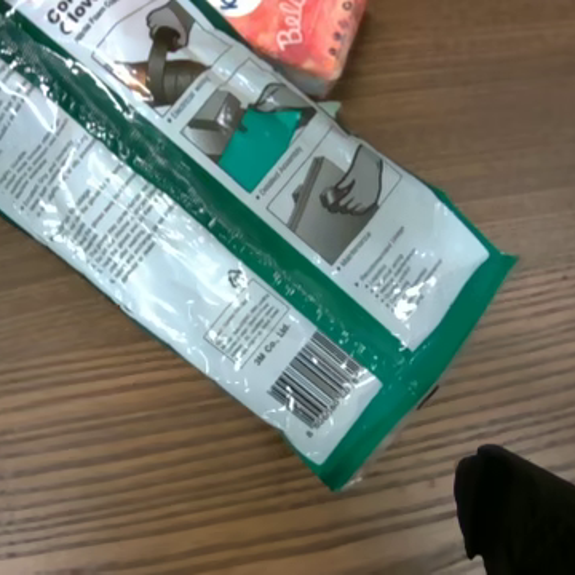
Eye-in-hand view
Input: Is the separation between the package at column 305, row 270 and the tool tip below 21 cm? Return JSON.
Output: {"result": true}
